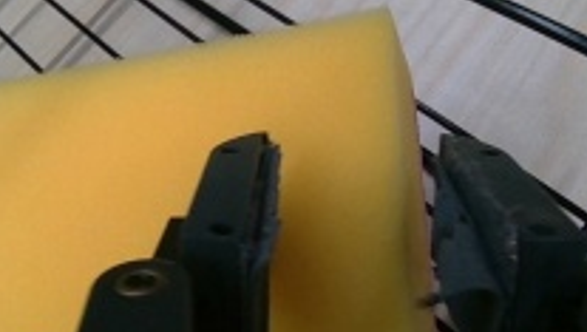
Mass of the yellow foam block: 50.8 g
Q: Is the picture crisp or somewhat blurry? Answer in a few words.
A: Somewhat blurry
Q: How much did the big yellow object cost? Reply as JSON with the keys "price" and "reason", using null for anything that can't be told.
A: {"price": null, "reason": "can't tell the price from a photo"}
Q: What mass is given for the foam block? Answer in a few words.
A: 50.8 g
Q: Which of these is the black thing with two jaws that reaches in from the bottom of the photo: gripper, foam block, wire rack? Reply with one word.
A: Gripper
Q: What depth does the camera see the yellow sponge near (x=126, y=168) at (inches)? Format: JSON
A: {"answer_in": 4.5}
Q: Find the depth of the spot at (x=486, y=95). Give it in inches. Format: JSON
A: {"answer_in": 6.8}
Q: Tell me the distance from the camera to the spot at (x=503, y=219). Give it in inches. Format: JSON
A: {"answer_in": 3.1}
